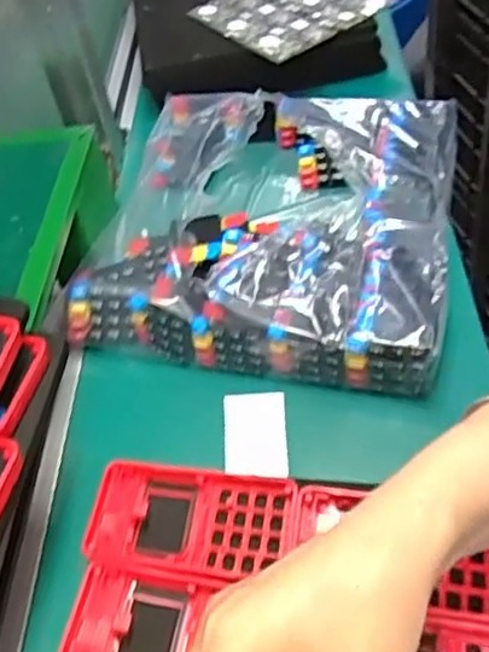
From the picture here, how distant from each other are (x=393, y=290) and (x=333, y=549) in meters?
0.25

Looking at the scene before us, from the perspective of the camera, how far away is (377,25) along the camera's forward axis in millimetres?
747

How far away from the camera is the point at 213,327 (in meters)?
0.51

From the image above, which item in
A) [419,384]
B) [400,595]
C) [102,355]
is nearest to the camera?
[400,595]

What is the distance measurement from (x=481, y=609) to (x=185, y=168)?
0.42 m

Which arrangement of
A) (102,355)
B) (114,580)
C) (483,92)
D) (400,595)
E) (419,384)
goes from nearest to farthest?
(400,595) → (114,580) → (419,384) → (102,355) → (483,92)

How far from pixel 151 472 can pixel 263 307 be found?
0.438 feet

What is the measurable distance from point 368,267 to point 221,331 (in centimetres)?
11.6

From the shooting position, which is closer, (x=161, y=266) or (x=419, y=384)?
(x=419, y=384)

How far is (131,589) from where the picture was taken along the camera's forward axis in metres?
0.42

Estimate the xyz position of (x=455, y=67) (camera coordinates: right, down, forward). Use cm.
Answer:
(29.2, -35.9, 99.3)

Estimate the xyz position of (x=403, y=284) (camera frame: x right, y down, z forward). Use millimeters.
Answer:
(109, -30, 509)

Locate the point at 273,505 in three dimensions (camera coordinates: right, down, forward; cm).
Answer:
(1.7, 10.5, 45.3)

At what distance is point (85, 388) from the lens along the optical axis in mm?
558

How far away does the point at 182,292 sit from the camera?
1.776 ft

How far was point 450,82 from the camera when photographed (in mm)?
1029

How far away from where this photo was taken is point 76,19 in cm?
58.9

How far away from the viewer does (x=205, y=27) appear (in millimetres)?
770

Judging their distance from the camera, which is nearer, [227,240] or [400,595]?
[400,595]

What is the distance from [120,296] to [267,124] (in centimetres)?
25.2

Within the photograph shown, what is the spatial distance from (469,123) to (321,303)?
588 mm

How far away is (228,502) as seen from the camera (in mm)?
456

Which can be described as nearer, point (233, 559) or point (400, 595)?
point (400, 595)
